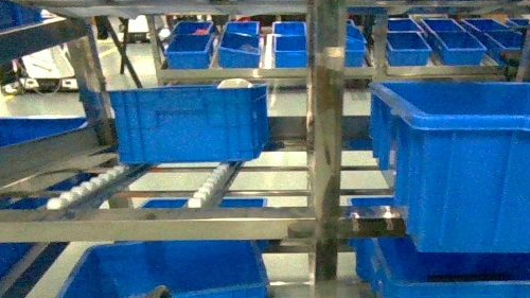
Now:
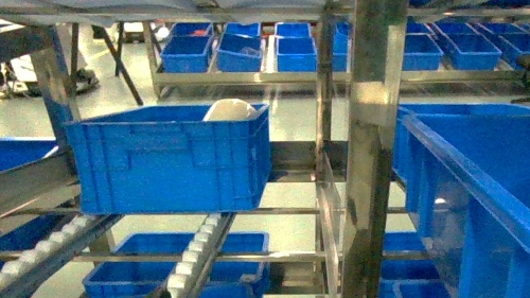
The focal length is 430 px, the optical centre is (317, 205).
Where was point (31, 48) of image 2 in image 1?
[71, 37]
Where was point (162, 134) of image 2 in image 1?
[183, 98]
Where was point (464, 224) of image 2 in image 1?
[397, 139]
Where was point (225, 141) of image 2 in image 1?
[232, 104]
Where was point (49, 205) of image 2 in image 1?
[86, 165]
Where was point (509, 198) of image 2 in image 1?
[413, 108]
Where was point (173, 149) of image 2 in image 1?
[192, 110]
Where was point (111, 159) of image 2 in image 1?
[143, 118]
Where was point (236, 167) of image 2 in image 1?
[241, 124]
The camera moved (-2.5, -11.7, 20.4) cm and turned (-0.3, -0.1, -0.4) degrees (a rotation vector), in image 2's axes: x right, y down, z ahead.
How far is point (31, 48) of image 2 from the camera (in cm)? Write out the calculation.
In image 1: (71, 37)
Lens distortion: small
Without the rotation = (71, 37) rotated by (0.3, 0.1, 0.4) degrees = (73, 33)
Disparity in x = 73 - 31 = 42 px
Pixels from centre = 73 - 317 = -244 px
Depth = (focal length * move right - pixels from centre * move ahead) / disparity = (430 * (-2.5) - (-244) * 20.4) / 42 = (-1075 - (-4977.6)) / 42 = 3902.6 / 42 = 92.9 cm
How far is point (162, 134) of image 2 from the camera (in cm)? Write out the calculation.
In image 1: (183, 98)
Lens distortion: small
Without the rotation = (183, 98) rotated by (0.3, 0.1, 0.4) degrees = (184, 95)
Disparity in y = 95 - 134 = -39 px
Pixels from centre = 95 - 205 = -110 px
Depth = (focal length * move down - pixels from centre * move ahead) / disparity = (430 * (-11.7) - (-110) * 20.4) / (-39) = (-5031 - (-2244)) / (-39) = -2787 / (-39) = 71.5 cm
